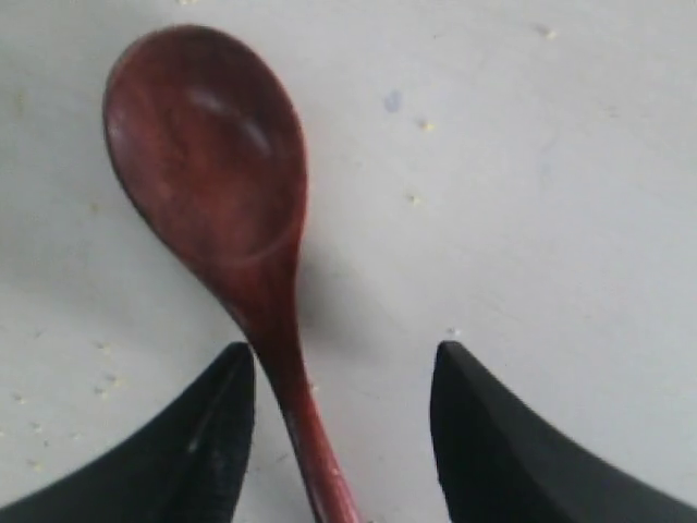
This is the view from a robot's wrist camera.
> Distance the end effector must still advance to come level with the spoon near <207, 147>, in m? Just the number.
0.009
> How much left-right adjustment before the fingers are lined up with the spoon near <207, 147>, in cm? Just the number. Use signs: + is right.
-2.8
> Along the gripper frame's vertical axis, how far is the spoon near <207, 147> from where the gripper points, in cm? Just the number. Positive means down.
-5.1
